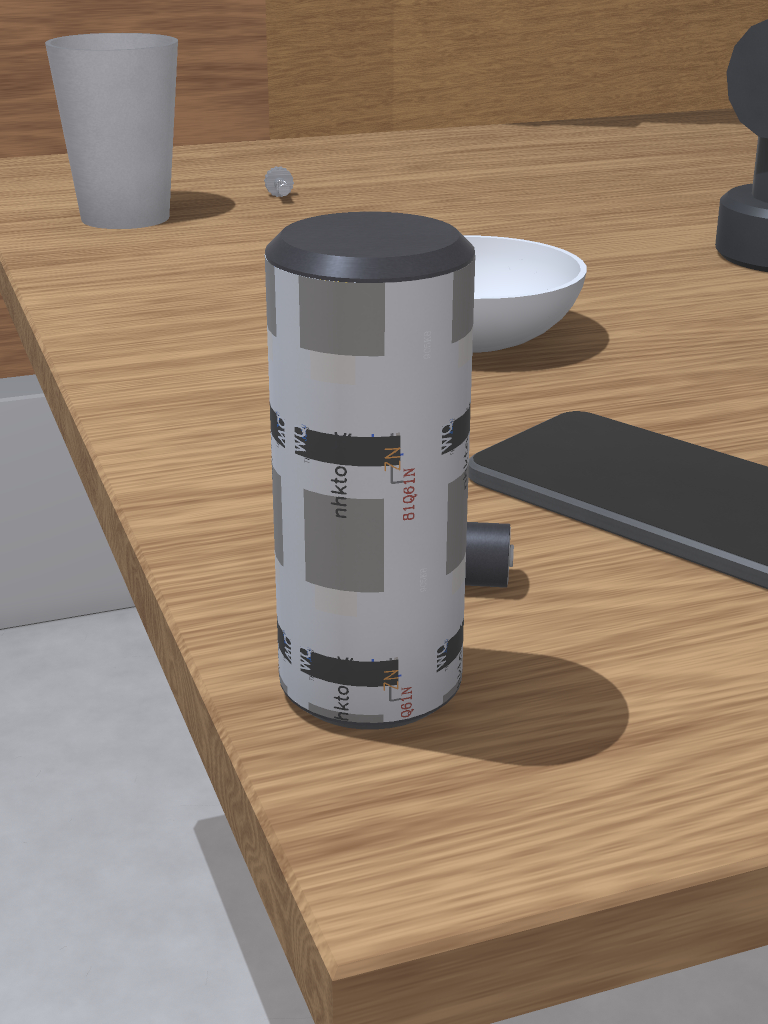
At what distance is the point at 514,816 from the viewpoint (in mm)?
363

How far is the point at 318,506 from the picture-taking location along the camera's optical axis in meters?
0.37

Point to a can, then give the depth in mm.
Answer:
(370, 461), 358 mm

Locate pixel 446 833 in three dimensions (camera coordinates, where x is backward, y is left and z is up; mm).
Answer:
(-356, -16, -80)

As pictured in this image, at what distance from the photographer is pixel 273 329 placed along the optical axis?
1.177 ft

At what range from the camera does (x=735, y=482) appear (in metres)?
0.53

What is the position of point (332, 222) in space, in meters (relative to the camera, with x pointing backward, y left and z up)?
(-0.369, 0.013, 0.075)

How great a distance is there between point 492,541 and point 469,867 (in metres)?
0.14

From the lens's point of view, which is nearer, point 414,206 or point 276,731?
point 276,731

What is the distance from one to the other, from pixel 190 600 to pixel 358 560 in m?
0.11

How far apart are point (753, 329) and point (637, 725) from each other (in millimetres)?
367

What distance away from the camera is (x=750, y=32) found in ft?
2.53

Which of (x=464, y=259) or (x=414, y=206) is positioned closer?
(x=464, y=259)

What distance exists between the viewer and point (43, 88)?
7.845ft

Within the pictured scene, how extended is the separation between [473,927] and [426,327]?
0.464 ft

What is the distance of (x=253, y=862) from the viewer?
0.38 m

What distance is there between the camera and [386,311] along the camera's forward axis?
341 mm

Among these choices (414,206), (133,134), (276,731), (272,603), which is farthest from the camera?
(414,206)
